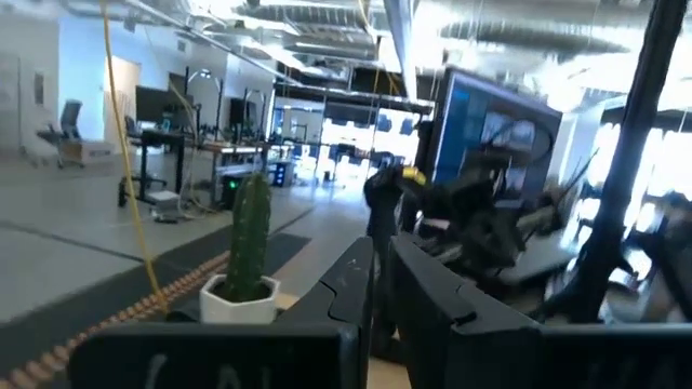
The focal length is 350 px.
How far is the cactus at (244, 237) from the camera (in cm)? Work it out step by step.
Actual size ≈ 6.1 cm
Edges: (231, 236), (266, 239)
Apparent size = √((266 − 231)² + (239 − 236)²) = 35 px
Depth = focal length × actual size ÷ apparent size = 350 × 6.1 ÷ 35 = 61.0 cm
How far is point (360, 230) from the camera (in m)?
4.805
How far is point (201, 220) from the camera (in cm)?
426.4
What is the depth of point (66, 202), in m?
3.951
